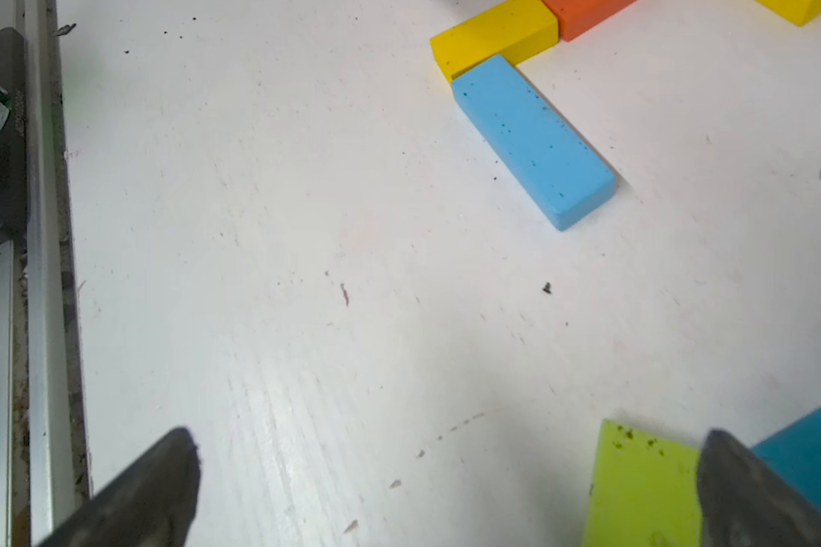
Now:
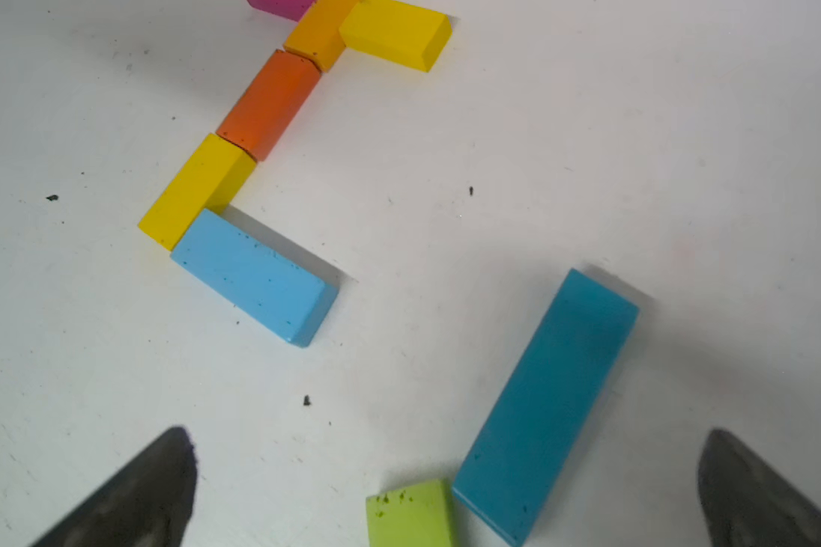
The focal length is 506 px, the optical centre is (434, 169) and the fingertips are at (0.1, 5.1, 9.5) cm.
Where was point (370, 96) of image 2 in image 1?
[713, 24]
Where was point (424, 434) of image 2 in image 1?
[678, 396]
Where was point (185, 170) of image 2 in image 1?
[491, 12]
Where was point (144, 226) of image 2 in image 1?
[434, 44]
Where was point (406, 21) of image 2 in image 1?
out of view
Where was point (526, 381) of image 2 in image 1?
out of view
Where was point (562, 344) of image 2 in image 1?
out of view
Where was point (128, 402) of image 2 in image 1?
[367, 194]
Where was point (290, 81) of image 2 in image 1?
out of view
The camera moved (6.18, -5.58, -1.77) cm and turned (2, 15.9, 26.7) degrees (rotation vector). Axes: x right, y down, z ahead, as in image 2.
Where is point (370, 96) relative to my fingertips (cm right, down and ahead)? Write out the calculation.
In image 1: (713, 24)
Lens distortion: small
Without the rotation = (713, 24) rotated by (-2, -15.9, -26.7) degrees = (474, -15)
Shift in y = -15 - 96 = -111 px
Pixels from centre = -15 - 169 = -184 px
Depth = (focal length * move down - pixels from centre * move ahead) / shift = (506 * (-5.58) - (-184) * (-1.77)) / (-111) = (-2823.48 - 325.68) / (-111) = -3149.16 / (-111) = 28.4 cm
Right of the camera: about -3.6 cm
Down from the camera: about -3.9 cm
From the fingertips = (right, down, depth) - fingertips = (-3.6, -3.9, 28.4) - (0.1, 5.1, 9.5) = (-3.7, -9.0, 18.9) cm
Would the fingertips close on that exact spot? no
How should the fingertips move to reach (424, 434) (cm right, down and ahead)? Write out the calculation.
In image 1: (678, 396)
Lens distortion: small
Without the rotation = (678, 396) rotated by (-2, -15.9, -26.7) degrees = (598, 300)
Shift in x = 598 - 424 = 174 px
Pixels from centre = 598 - 434 = 164 px
Depth = (focal length * move right - pixels from centre * move ahead) / shift = (506 * 6.18 - 164 * (-1.77)) / 174 = (3127.08 - (-290.28)) / 174 = 3417.36 / 174 = 19.6 cm
Right of the camera: about -0.4 cm
Down from the camera: about 9.7 cm
From the fingertips = (right, down, depth) - fingertips = (-0.4, 9.7, 19.6) - (0.1, 5.1, 9.5) = (-0.5, 4.6, 10.1) cm
Would the fingertips close on that exact spot? no
